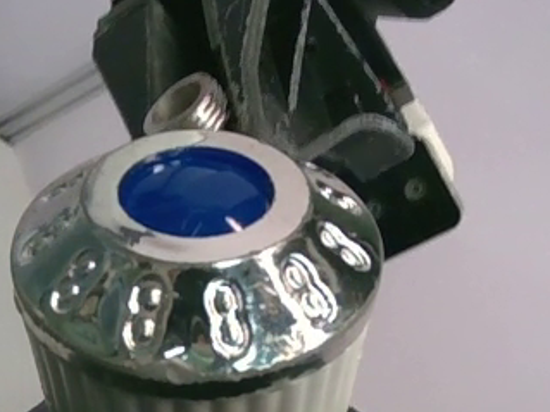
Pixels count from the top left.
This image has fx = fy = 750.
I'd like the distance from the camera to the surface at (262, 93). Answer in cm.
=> 17.8 cm
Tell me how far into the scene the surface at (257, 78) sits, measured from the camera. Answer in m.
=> 0.178 m
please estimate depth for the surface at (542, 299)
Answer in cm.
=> 79.9 cm
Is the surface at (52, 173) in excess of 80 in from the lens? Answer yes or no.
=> No
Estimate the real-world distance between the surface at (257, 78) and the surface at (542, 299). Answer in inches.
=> 27.3 in
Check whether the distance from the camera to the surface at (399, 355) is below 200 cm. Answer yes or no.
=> Yes
